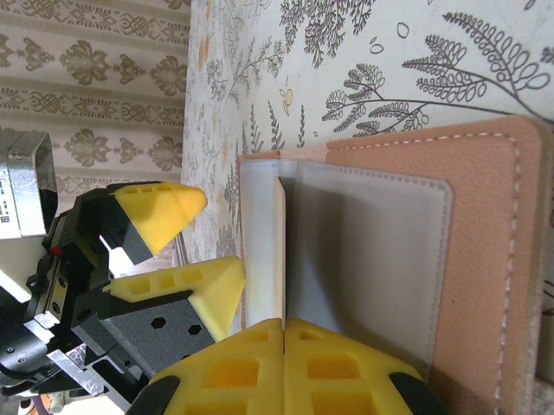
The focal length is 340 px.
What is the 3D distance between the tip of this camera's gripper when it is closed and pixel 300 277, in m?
0.039

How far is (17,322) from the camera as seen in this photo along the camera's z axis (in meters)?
0.166

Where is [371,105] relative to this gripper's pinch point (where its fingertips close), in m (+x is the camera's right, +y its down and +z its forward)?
(0.025, -0.065, 0.002)

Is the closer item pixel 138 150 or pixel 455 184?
pixel 455 184

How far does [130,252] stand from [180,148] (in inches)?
16.96

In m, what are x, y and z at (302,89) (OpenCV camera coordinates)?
(0.009, -0.048, 0.138)

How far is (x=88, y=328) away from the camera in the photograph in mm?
137

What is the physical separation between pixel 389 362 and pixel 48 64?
663 mm

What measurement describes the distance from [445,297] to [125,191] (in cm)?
23.1

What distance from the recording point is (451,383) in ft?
0.211

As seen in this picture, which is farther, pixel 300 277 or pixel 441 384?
pixel 300 277

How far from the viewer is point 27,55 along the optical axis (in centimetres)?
52.2

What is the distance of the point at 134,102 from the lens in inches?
23.48

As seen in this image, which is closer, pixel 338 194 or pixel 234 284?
pixel 338 194

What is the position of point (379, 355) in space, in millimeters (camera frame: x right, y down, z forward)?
(21, 31, 69)

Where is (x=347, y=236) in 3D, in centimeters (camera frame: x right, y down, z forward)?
(2.0, 0.8, 9.8)

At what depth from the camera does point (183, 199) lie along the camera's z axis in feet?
0.835

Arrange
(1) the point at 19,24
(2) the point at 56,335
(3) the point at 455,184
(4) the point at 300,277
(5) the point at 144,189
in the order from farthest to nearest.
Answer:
(1) the point at 19,24 → (5) the point at 144,189 → (2) the point at 56,335 → (4) the point at 300,277 → (3) the point at 455,184

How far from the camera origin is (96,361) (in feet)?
0.475

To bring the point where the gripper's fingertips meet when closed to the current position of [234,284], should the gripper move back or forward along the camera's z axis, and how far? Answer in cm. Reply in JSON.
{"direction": "forward", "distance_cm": 7.6}

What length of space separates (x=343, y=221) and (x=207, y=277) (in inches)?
3.29

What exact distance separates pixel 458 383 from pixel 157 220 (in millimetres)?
229

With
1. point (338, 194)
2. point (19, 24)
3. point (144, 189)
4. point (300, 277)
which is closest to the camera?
point (338, 194)

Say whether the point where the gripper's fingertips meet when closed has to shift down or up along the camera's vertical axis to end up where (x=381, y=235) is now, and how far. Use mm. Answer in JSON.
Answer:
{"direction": "up", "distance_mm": 29}

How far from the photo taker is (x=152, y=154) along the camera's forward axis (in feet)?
2.096

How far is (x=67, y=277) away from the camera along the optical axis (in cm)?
18.3

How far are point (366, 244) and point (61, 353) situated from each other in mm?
151
